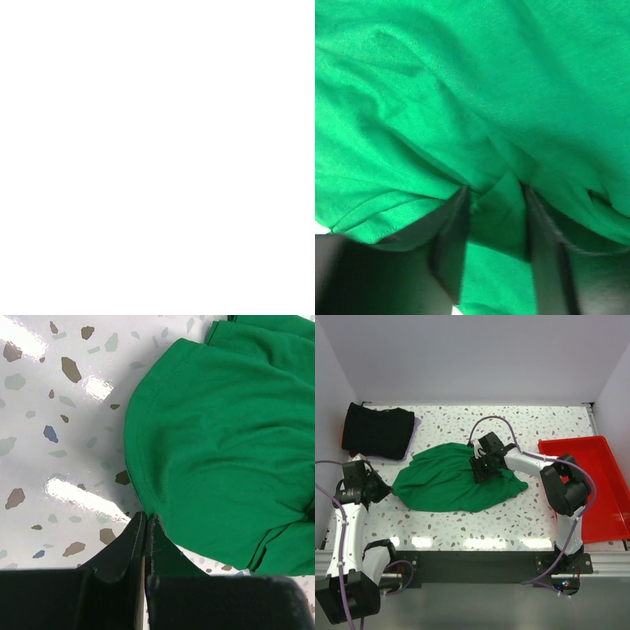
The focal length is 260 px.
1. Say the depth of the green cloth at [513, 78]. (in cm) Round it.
10cm
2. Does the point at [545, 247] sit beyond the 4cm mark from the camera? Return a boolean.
true
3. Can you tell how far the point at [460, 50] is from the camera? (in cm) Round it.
11cm
